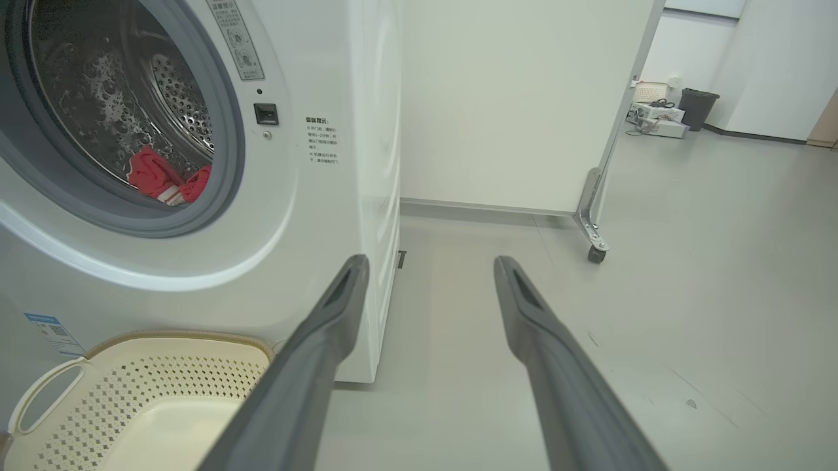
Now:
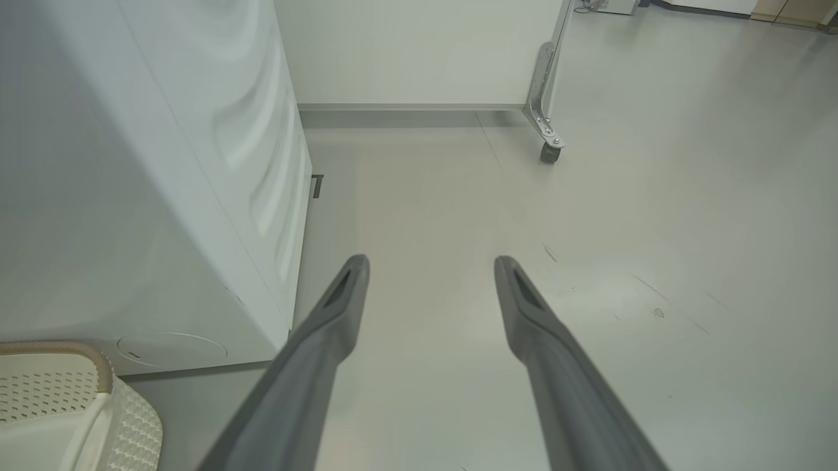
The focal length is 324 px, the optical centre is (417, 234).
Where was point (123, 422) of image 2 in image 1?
hidden
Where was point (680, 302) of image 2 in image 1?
[713, 398]
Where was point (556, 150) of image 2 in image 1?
[602, 253]
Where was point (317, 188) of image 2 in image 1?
[401, 260]
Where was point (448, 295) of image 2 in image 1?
[502, 359]
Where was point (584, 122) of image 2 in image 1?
[631, 230]
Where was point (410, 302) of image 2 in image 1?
[470, 360]
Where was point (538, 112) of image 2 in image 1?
[587, 220]
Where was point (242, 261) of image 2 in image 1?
[373, 300]
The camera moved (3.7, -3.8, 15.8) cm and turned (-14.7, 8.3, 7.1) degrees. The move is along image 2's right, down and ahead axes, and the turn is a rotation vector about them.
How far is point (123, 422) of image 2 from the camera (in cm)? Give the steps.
In image 1: hidden, so can't triangulate
Depth ≈ 27.6 cm
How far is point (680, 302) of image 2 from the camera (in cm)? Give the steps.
In image 1: (713, 398)
Lens distortion: too large to triangulate
Depth ≈ 51.0 cm
